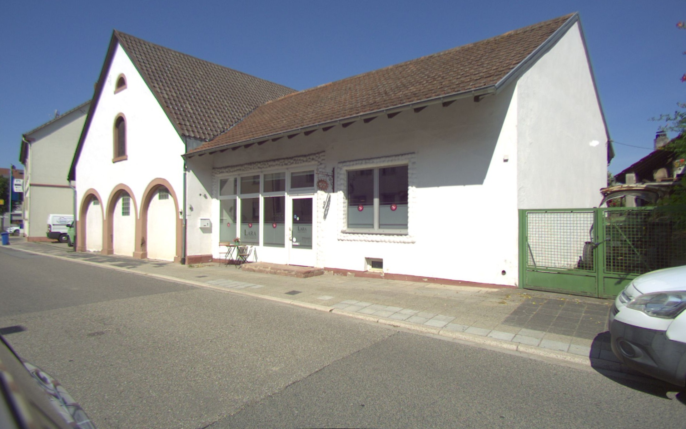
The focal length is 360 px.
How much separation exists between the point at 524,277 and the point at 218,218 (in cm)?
1036

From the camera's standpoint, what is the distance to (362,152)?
376 inches

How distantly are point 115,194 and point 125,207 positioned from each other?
0.93 meters

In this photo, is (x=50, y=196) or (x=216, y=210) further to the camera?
(x=50, y=196)

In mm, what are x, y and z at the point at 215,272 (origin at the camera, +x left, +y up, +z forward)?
(3735, -1747, 10867)

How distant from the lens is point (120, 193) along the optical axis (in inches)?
657

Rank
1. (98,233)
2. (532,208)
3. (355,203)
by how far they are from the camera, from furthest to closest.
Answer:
(98,233) > (355,203) > (532,208)

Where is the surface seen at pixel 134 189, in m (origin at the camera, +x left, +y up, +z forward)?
(8.79, 1.01, 15.44)

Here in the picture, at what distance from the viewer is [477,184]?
7.78 m

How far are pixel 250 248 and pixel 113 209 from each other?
9311 millimetres

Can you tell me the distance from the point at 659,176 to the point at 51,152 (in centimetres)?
4089

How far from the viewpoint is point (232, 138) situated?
1213cm

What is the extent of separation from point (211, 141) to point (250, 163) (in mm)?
2239

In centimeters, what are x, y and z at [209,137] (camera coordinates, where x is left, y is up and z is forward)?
(490, 282, 1361)

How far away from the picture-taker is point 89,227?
18871 millimetres

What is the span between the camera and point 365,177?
15.9 metres

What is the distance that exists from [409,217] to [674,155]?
1427 centimetres

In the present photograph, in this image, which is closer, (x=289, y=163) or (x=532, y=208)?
(x=532, y=208)

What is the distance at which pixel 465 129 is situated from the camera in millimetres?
7958

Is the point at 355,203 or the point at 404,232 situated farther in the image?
the point at 355,203

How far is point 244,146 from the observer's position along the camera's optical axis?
11050mm

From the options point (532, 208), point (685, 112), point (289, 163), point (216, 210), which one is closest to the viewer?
point (685, 112)

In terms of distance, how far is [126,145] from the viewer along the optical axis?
51.9 ft
